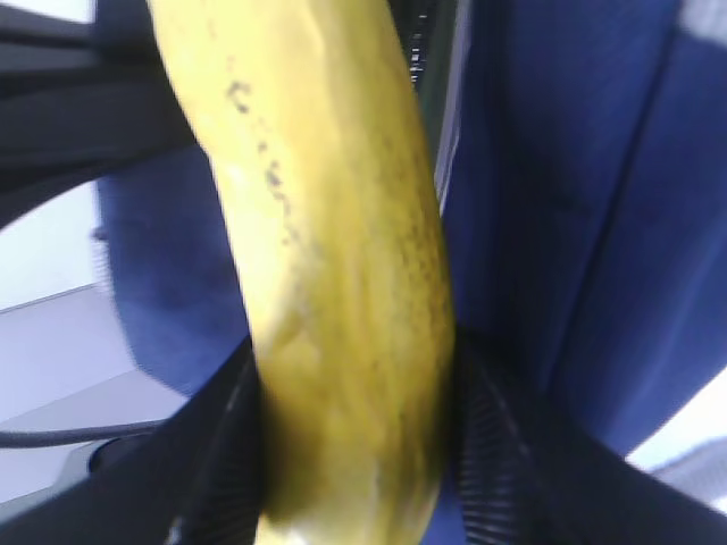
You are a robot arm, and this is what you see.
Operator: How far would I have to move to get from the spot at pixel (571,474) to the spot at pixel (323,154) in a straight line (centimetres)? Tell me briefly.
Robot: Roughly 5 cm in a straight line.
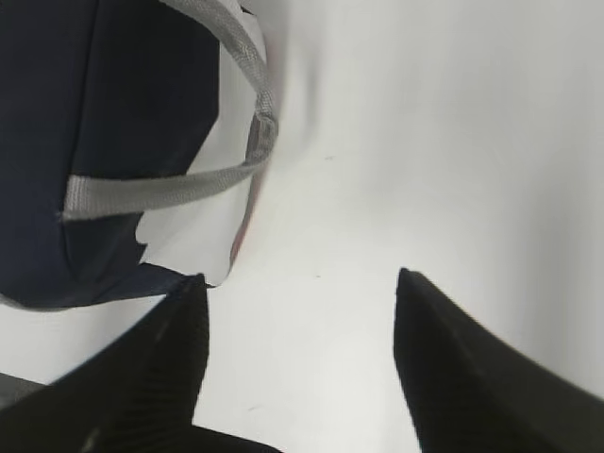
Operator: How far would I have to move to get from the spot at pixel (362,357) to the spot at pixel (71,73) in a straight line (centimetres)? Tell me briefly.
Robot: Roughly 29 cm in a straight line.
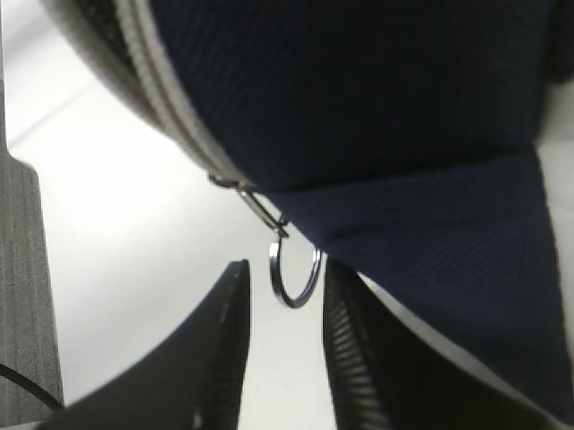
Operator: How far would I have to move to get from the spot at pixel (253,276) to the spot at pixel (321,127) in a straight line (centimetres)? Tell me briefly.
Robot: Roughly 14 cm in a straight line.
